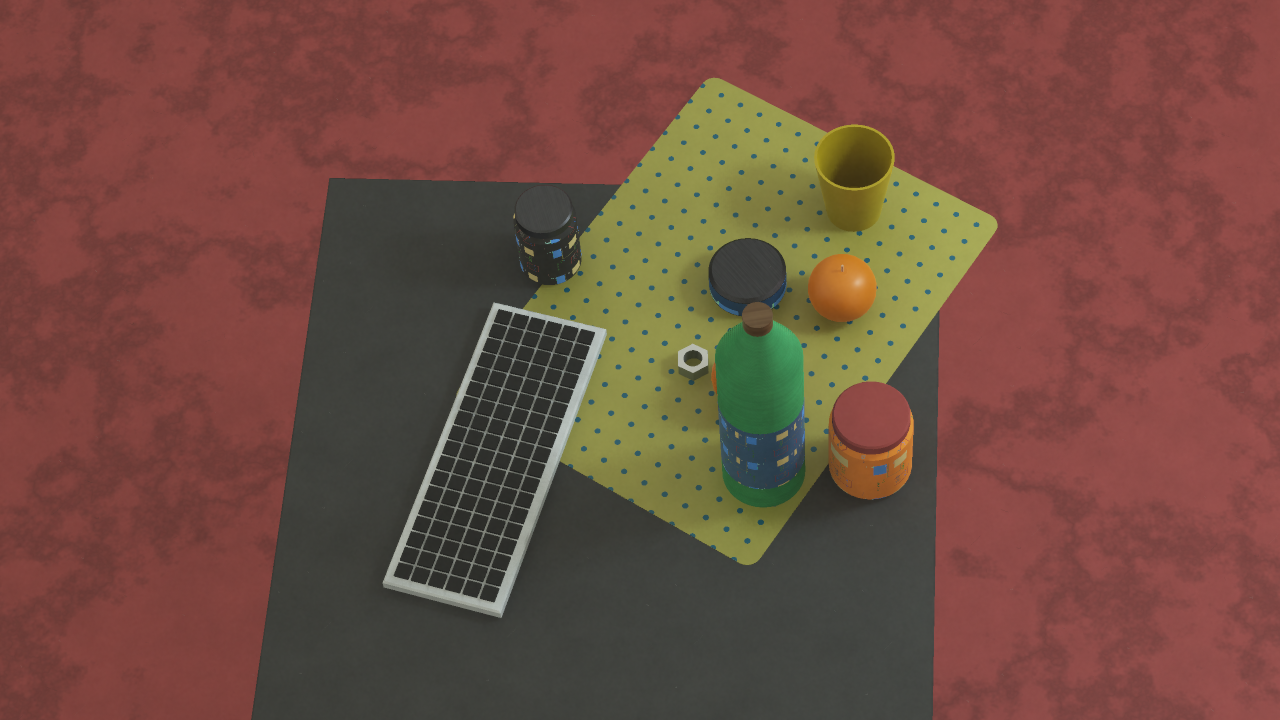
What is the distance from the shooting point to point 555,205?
3231mm

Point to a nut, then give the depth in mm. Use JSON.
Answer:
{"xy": [691, 354], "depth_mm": 3240}

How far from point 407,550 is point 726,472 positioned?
343 millimetres

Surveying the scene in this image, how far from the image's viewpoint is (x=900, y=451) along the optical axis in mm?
3073

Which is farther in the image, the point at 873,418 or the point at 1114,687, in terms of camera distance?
the point at 1114,687

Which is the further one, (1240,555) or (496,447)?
(1240,555)

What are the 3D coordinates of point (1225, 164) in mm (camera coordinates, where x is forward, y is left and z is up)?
(4403, -861, 288)

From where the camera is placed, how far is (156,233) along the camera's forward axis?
4.44 metres

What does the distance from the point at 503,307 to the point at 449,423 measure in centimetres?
15.5

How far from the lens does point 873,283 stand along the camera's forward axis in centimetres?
322.6

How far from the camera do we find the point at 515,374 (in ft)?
10.60

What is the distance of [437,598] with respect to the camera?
310.3cm

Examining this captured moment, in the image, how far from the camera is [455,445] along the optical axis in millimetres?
3187

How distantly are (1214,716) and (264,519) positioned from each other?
1.33 meters

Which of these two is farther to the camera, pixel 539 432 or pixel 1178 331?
pixel 1178 331

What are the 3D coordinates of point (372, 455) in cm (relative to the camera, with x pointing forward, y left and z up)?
(320.7, 28.7, -10.2)

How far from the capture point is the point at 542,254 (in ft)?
10.65

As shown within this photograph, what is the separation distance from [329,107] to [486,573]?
1591 millimetres
